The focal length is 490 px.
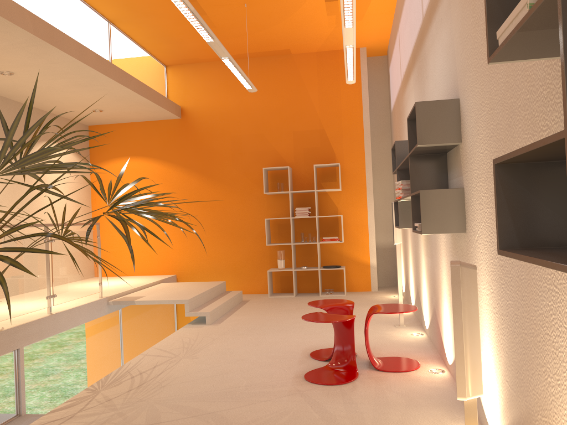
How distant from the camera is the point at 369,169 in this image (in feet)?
25.4

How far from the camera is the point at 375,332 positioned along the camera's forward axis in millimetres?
4957

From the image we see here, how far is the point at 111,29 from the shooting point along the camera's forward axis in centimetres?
640

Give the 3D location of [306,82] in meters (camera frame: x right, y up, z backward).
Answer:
(0.37, 2.08, -7.88)

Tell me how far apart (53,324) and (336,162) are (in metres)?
4.69

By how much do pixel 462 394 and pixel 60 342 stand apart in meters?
4.52

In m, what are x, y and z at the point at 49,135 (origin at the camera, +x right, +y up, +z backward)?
(-3.49, 1.14, -7.32)

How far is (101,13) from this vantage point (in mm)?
6109

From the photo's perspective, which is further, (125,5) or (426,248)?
(125,5)

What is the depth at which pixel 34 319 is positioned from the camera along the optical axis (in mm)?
4615

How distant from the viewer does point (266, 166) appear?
7.97m

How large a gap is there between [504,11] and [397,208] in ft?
11.8

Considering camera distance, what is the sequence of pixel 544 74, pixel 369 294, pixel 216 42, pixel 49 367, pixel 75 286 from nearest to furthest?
pixel 544 74 → pixel 216 42 → pixel 49 367 → pixel 75 286 → pixel 369 294

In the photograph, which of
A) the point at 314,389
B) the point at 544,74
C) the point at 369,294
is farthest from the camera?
the point at 369,294

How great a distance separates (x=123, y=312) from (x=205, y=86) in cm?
389

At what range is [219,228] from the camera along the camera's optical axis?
8.07m

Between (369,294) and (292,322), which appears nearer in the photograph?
(292,322)

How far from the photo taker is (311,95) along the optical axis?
787 cm

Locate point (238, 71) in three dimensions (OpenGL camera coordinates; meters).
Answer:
(-0.48, 1.52, -5.30)

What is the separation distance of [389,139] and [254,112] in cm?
228

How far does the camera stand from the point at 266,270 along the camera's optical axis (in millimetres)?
7956

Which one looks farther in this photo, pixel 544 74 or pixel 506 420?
pixel 506 420

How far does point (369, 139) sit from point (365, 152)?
0.71ft
